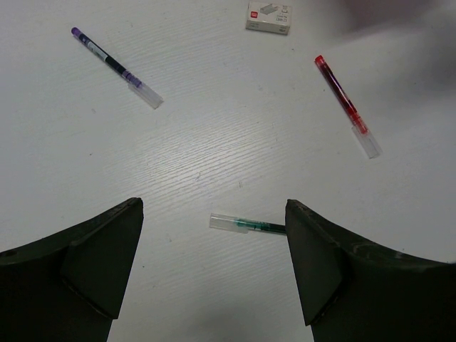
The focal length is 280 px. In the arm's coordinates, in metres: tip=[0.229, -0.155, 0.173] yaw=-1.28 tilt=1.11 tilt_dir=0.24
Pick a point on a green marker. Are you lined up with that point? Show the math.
Green marker: pixel (222, 222)
Where the gripper would land if it went straight down: (204, 221)
Error right in the image ≈ 0.021 m
Error up in the image ≈ 0.000 m
Image right, in the arm's axes = (cos(yaw), sin(yaw)) = (cos(-1.28), sin(-1.28)) = (0.287, -0.958)
Image up, in the arm's axes = (-sin(yaw), cos(yaw)) = (0.958, 0.287)
Move = error right · image right + error up · image up = 0.021 · (0.287, -0.958) + 0.000 · (0.958, 0.287) = (0.006, -0.020) m
Goal = tip + move = (0.229, -0.155) + (0.006, -0.020) = (0.235, -0.175) m
Length of the move = √(0.006² + (-0.020)²) = 0.021 m
Lined up (within 0.02 m)? 0.021 ≥ 0.02, so no
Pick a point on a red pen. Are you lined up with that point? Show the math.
Red pen: pixel (366, 139)
Where the gripper would land if it went straight down: (204, 221)
Error right in the image ≈ 0.196 m
Error up in the image ≈ 0.101 m
Image right, in the arm's axes = (cos(yaw), sin(yaw)) = (cos(-1.28), sin(-1.28)) = (0.287, -0.958)
Image up, in the arm's axes = (-sin(yaw), cos(yaw)) = (0.958, 0.287)
Move = error right · image right + error up · image up = 0.196 · (0.287, -0.958) + 0.101 · (0.958, 0.287) = (0.153, -0.159) m
Goal = tip + move = (0.229, -0.155) + (0.153, -0.159) = (0.382, -0.314) m
Length of the move = √(0.153² + (-0.159)²) = 0.221 m
Lined up (within 0.02 m)? 0.221 ≥ 0.02, so no
